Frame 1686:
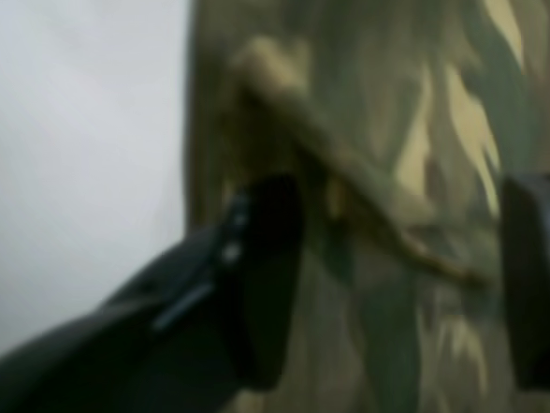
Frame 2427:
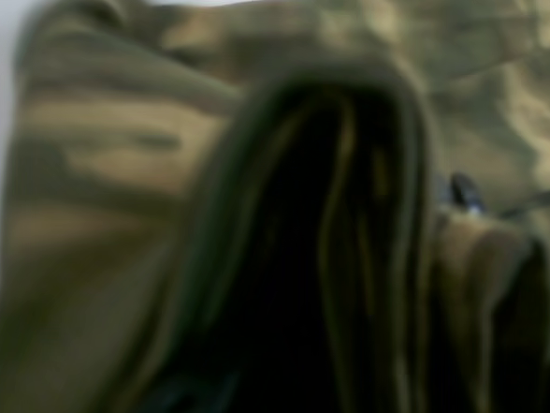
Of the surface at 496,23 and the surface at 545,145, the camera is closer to the surface at 545,145.
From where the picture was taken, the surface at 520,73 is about 19.5 cm away.
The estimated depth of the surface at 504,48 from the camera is 20.3 cm.
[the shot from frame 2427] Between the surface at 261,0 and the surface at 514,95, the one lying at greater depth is the surface at 261,0.
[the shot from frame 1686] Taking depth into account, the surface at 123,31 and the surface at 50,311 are 7.9 cm apart.
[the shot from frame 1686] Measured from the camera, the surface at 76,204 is 15.5 cm away.
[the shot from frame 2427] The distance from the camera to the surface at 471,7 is 21.1 cm.
